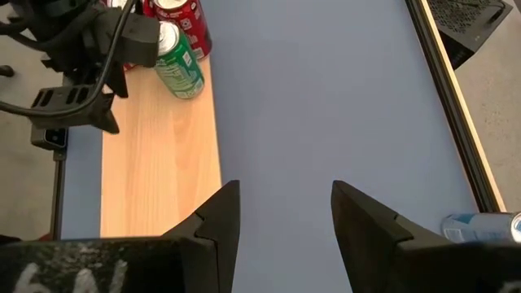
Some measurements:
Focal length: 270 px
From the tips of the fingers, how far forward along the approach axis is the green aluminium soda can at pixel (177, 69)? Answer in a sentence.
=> Measured along the approach axis, the fingertips are short of the green aluminium soda can at pixel (177, 69) by 31 cm.
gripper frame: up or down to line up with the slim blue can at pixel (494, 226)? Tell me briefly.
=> Go down.
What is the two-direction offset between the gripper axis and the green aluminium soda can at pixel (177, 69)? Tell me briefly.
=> The gripper should go 14 cm left and 3 cm up.
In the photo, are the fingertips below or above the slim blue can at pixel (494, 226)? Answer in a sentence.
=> The fingertips appear above the slim blue can at pixel (494, 226) in the photo.
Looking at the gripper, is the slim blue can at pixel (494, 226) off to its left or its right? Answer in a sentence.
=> With the gripper as reference, the slim blue can at pixel (494, 226) sits to the right.
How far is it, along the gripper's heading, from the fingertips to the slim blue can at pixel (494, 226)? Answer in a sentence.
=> Only counting the approach direction, the slim blue can at pixel (494, 226) is forward of the fingertip plane by 19 cm.
